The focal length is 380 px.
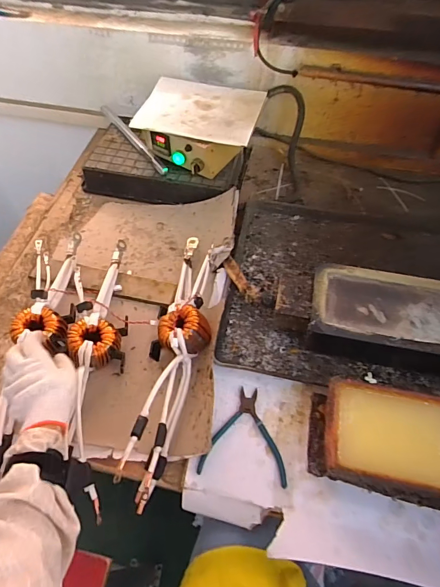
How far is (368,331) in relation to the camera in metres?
0.585

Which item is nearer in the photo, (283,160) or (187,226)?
(187,226)

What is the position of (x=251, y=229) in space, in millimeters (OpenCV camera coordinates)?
(68, -138, 813)

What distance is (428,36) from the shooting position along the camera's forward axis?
75.0 centimetres

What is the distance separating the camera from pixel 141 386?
65.1 centimetres

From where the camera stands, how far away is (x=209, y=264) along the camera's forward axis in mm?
736

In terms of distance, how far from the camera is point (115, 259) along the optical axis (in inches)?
29.63

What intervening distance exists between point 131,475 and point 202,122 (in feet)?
2.237

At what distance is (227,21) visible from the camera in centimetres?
84.8

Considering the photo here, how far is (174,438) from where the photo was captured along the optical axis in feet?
1.934

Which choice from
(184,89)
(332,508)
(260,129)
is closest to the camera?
(332,508)

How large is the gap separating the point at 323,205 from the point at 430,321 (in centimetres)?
38.8

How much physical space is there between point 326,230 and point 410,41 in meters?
0.407

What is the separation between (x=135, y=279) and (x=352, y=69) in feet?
2.111

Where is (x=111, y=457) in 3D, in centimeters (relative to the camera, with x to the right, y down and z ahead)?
(-16.8, 25.3, 58.0)

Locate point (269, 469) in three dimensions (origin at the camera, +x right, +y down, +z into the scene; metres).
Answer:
(0.073, 0.258, 0.551)

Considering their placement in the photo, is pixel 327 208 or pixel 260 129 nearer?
pixel 327 208

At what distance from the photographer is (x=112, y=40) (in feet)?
2.887

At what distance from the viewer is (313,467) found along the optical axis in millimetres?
550

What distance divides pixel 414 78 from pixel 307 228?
1.254 feet

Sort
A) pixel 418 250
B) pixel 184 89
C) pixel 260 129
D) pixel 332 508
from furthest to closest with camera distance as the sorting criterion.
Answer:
pixel 260 129 > pixel 184 89 > pixel 418 250 > pixel 332 508

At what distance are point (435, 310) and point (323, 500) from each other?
34.1 centimetres
